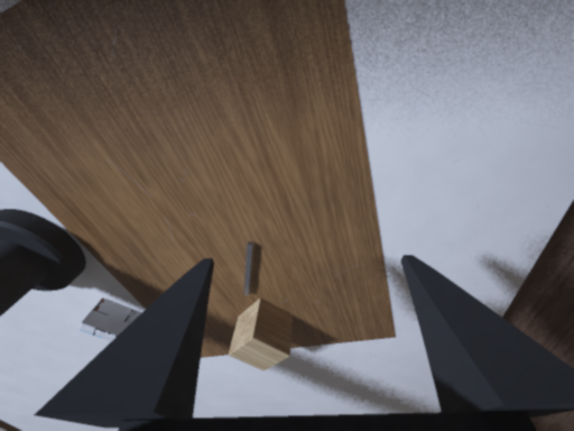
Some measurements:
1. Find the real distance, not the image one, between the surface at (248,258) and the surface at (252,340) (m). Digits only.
0.08
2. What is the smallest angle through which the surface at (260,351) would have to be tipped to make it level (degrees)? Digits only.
0
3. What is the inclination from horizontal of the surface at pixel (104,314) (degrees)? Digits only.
90
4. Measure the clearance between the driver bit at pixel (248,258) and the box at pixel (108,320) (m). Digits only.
0.14
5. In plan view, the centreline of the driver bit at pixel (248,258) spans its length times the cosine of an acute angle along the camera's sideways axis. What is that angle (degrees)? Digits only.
82
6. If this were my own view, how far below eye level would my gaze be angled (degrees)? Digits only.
56
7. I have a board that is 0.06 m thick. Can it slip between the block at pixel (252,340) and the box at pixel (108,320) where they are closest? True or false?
true
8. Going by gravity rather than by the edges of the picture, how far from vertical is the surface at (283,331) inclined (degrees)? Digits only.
0
